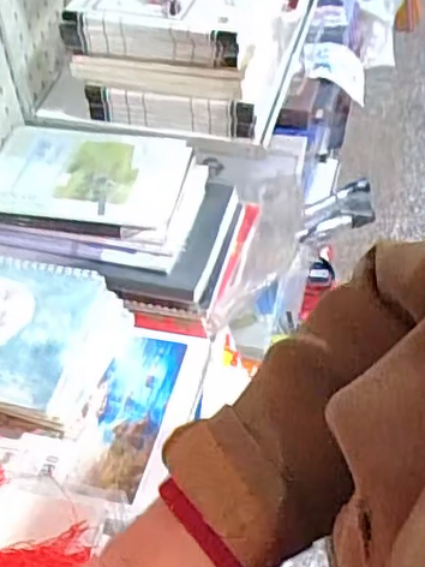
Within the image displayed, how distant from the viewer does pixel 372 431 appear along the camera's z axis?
23.7 cm

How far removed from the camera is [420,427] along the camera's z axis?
0.744 feet

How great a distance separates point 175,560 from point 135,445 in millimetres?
258

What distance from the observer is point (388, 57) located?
2.229 metres

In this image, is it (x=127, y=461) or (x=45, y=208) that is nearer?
(x=127, y=461)

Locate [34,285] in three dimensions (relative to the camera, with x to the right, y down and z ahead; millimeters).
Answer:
(-160, 2, 636)

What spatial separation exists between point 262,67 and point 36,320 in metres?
0.464

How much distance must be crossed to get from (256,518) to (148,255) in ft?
1.383

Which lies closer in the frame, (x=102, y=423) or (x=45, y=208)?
(x=102, y=423)

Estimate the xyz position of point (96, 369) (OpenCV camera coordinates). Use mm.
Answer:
(-107, 79, 646)

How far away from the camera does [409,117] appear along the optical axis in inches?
91.74

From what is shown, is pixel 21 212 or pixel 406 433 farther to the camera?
pixel 21 212

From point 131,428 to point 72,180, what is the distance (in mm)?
290

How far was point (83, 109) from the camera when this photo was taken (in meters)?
0.839

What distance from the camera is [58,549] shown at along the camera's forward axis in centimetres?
45.2

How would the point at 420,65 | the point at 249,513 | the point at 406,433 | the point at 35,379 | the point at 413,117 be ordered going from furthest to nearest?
the point at 420,65 > the point at 413,117 > the point at 35,379 > the point at 249,513 > the point at 406,433

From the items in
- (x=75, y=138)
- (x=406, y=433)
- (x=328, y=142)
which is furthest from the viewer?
(x=328, y=142)

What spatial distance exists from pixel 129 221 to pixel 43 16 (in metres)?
0.326

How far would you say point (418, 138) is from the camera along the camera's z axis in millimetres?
2237

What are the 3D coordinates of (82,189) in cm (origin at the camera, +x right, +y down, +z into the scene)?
(-13.6, -9.7, 75.0)

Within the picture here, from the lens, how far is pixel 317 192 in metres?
1.875

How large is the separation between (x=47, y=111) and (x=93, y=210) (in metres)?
0.199

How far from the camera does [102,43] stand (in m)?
0.795
